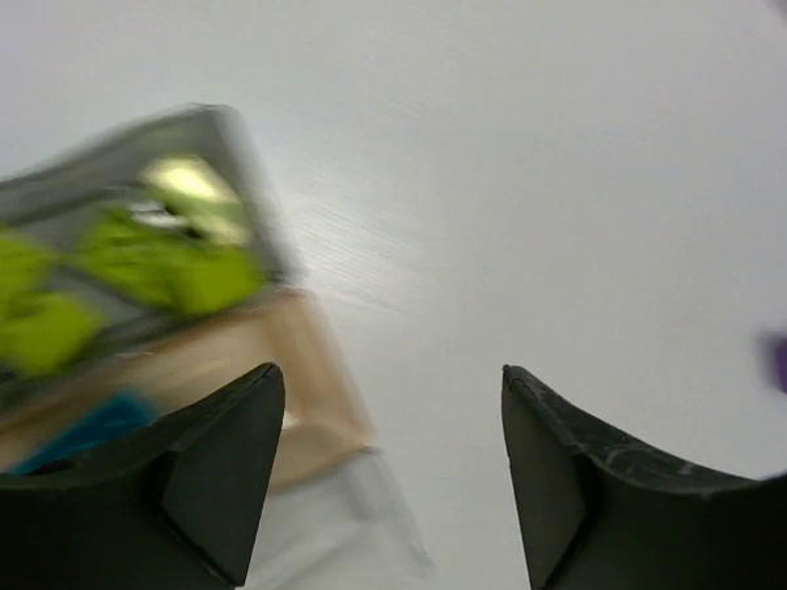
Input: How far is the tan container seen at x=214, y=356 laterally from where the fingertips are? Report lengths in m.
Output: 0.098 m left
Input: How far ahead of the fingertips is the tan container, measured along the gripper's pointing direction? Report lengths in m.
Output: ~0.073 m
